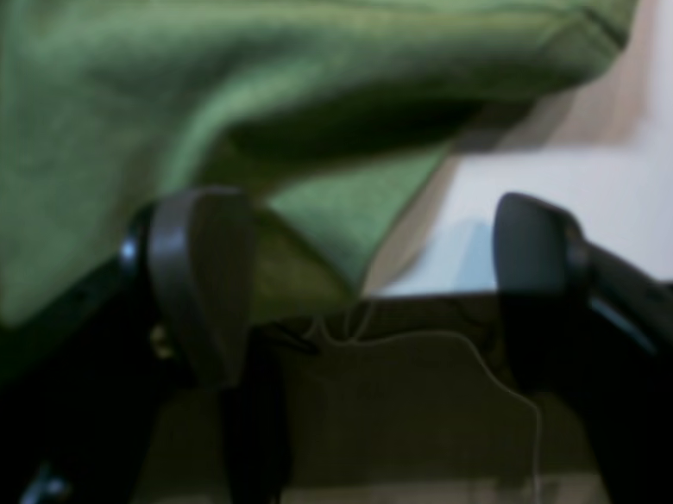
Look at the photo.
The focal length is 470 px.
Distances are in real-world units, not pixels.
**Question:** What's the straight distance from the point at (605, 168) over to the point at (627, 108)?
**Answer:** 1.5 cm.

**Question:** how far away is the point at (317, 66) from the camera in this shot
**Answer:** 10.7 cm.

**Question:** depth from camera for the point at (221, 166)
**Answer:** 10.5 cm.

